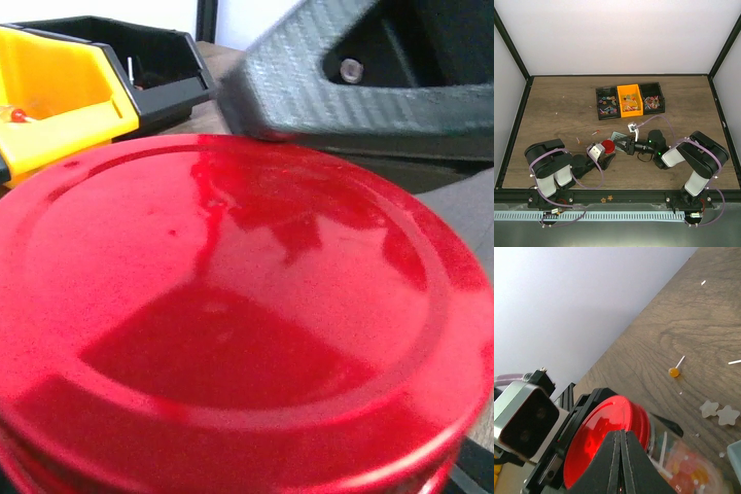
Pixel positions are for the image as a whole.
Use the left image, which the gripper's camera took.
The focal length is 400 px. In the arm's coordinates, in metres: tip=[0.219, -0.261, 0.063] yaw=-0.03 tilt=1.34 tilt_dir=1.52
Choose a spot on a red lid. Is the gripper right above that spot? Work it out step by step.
Red lid: at (218, 329)
Going straight down, the gripper lands at: (203, 397)
Gap right in the picture ≈ -0.003 m
Gap up in the picture ≈ -0.020 m (measured in the arm's xy plane; from this camera angle, the point appears above the landing spot)
Picture right, in the arm's axes = (cos(yaw), sin(yaw)) = (cos(-0.03), sin(-0.03)) = (1.000, -0.030)
Picture up, in the arm's axes = (-sin(yaw), cos(yaw)) = (0.030, 1.000)
Move = gap right × picture right + gap up × picture up = -0.003 × (1.000, -0.030) + (-0.020) × (0.030, 1.000) = (-0.004, -0.020) m
New position = tip + move = (0.219, -0.261) + (-0.004, -0.020) = (0.215, -0.281) m
Length of the move = √((-0.004)² + (-0.020)²) = 0.02040 m
Lined up (within 0.02 m)? 0.02040 ≥ 0.02, so no
